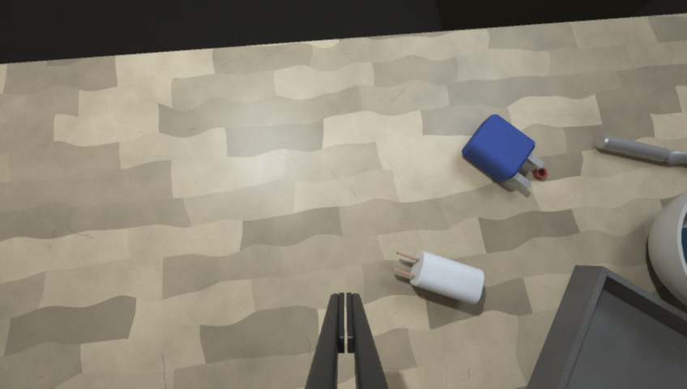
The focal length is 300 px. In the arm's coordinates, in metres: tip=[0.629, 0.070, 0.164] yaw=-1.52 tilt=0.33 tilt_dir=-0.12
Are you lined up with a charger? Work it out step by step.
Charger: at (445, 277)
Spot straight below the gripper: (337, 280)
Error right in the picture ≈ 0.078 m
Error up in the picture ≈ 0.003 m
Picture right, in the arm's axes = (cos(yaw), sin(yaw)) = (cos(-1.52), sin(-1.52)) = (0.051, -0.999)
Picture up, in the arm's axes = (-sin(yaw), cos(yaw)) = (0.999, 0.051)
Move = error right * picture right + error up * picture up = 0.078 * (0.051, -0.999) + 0.003 * (0.999, 0.051) = (0.007, -0.078) m
Goal = tip + move = (0.629, 0.070) + (0.007, -0.078) = (0.636, -0.008) m
Distance to move = sqrt(0.007^2 + (-0.078)^2) = 0.078 m
Lined up (within 0.02 m)? 0.078 >= 0.02, so no
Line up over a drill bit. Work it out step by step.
Drill bit: at (640, 150)
Spot straight below the gripper: (337, 280)
Error right in the picture ≈ 0.267 m
Error up in the picture ≈ 0.107 m
Picture right, in the arm's axes = (cos(yaw), sin(yaw)) = (cos(-1.52), sin(-1.52)) = (0.051, -0.999)
Picture up, in the arm's axes = (-sin(yaw), cos(yaw)) = (0.999, 0.051)
Move = error right * picture right + error up * picture up = 0.267 * (0.051, -0.999) + 0.107 * (0.999, 0.051) = (0.121, -0.261) m
Goal = tip + move = (0.629, 0.070) + (0.121, -0.261) = (0.750, -0.191) m
Distance to move = sqrt(0.121^2 + (-0.261)^2) = 0.288 m
Lined up before moving (within 0.02 m)? 0.288 >= 0.02, so no
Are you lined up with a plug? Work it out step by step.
Plug: at (501, 151)
Spot straight below the gripper: (337, 280)
Error right in the picture ≈ 0.133 m
Error up in the picture ≈ 0.100 m
Picture right, in the arm's axes = (cos(yaw), sin(yaw)) = (cos(-1.52), sin(-1.52)) = (0.051, -0.999)
Picture up, in the arm's axes = (-sin(yaw), cos(yaw)) = (0.999, 0.051)
Move = error right * picture right + error up * picture up = 0.133 * (0.051, -0.999) + 0.100 * (0.999, 0.051) = (0.107, -0.128) m
Goal = tip + move = (0.629, 0.070) + (0.107, -0.128) = (0.736, -0.058) m
Distance to move = sqrt(0.107^2 + (-0.128)^2) = 0.167 m
Lined up (within 0.02 m)? 0.167 >= 0.02, so no
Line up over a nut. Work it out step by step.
Nut: at (538, 175)
Spot straight below the gripper: (337, 280)
Error right in the picture ≈ 0.176 m
Error up in the picture ≈ 0.085 m
Picture right, in the arm's axes = (cos(yaw), sin(yaw)) = (cos(-1.52), sin(-1.52)) = (0.051, -0.999)
Picture up, in the arm's axes = (-sin(yaw), cos(yaw)) = (0.999, 0.051)
Move = error right * picture right + error up * picture up = 0.176 * (0.051, -0.999) + 0.085 * (0.999, 0.051) = (0.094, -0.171) m
Goal = tip + move = (0.629, 0.070) + (0.094, -0.171) = (0.723, -0.101) m
Distance to move = sqrt(0.094^2 + (-0.171)^2) = 0.195 m
Lined up before moving (within 0.02 m)? 0.195 >= 0.02, so no
